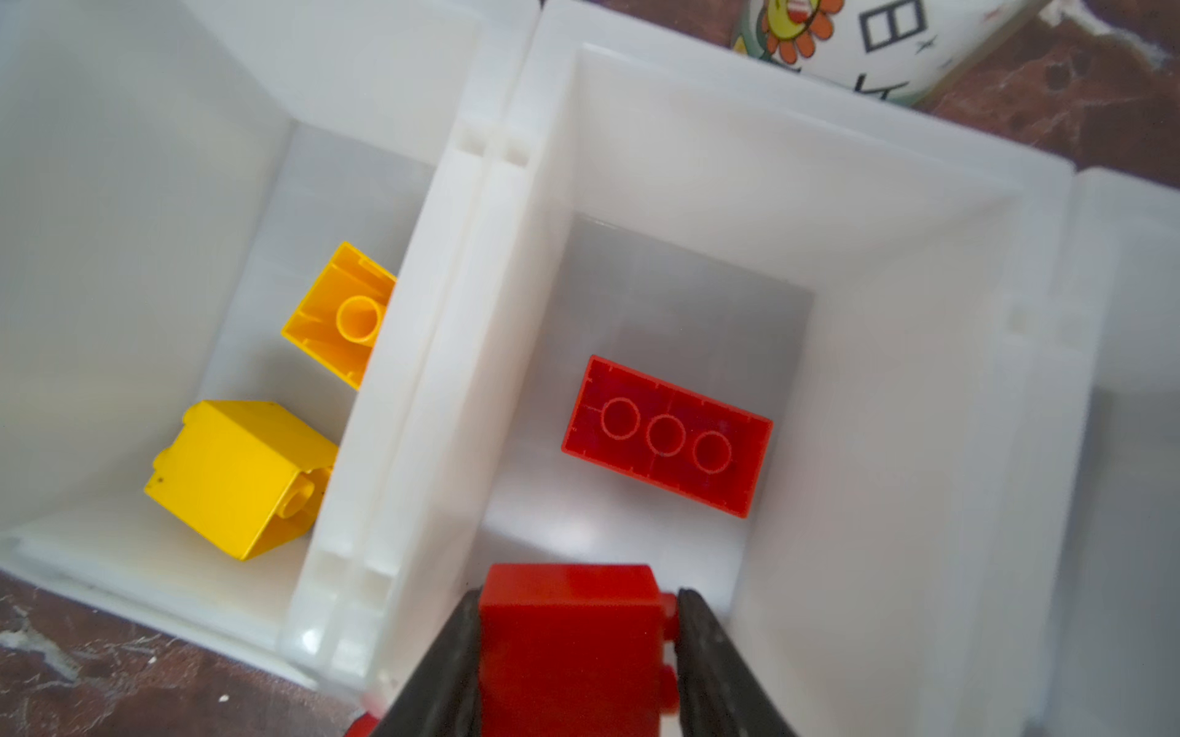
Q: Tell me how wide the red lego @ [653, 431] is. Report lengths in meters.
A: ~0.031 meters
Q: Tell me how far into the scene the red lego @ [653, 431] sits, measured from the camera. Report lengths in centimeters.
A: ~14.0 centimeters
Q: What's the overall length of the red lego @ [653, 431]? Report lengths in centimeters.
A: ~6.4 centimeters
